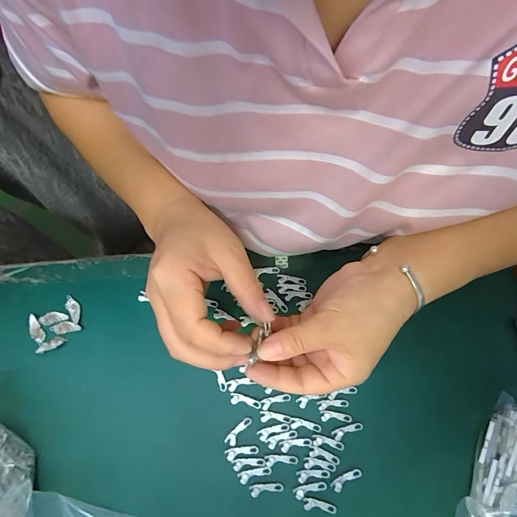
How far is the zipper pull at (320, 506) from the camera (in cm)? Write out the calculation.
Endpoints: (303, 504), (337, 509)
Actual span ≈ 2.9 cm
Span in the image = sqrt((337 - 303)^2 + (509 - 504)^2) = 34 px
Focal length ≈ 320 px
Depth = focal length * actual span / span in the image = 320 * 2.9 / 34 = 27.3 cm
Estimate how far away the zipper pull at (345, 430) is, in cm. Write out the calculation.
Endpoints: (333, 438), (362, 423)
Actual span ≈ 2.9 cm
Span in the image = sqrt((362 - 333)^2 + (438 - 423)^2) = 33 px
Depth = focal length * actual span / span in the image = 320 * 2.9 / 33 = 28.1 cm
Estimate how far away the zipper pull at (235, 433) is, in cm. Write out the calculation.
Endpoints: (249, 417), (228, 445)
Actual span ≈ 3.1 cm
Span in the image = sqrt((249 - 228)^2 + (445 - 417)^2) = 35 px
Depth = focal length * actual span / span in the image = 320 * 3.1 / 35 = 28.3 cm
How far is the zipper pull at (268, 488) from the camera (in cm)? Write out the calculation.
Endpoints: (250, 492), (283, 485)
Actual span ≈ 2.9 cm
Span in the image = sqrt((283 - 250)^2 + (492 - 485)^2) = 34 px
Depth = focal length * actual span / span in the image = 320 * 2.9 / 34 = 27.3 cm
